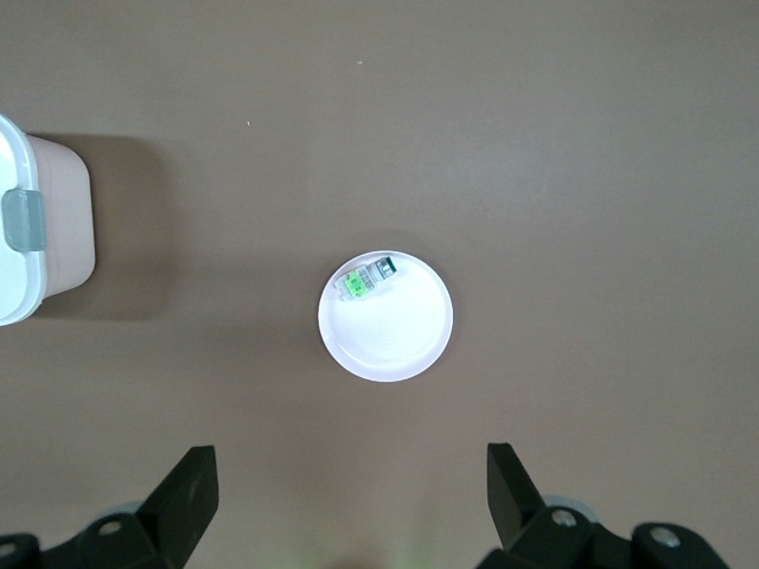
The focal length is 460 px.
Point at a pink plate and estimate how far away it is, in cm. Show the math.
Pixel: (397, 344)
Edge pixels: (338, 269), (432, 363)
Apparent size = √((432 − 338)² + (363 − 269)²) = 133 px
Real size ≈ 18.4 cm
Distance = focal length × real size ÷ apparent size = 460 × 18.4 ÷ 133 = 63.6 cm
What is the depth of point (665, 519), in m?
0.68
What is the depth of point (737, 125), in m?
0.59
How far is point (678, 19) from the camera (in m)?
0.57
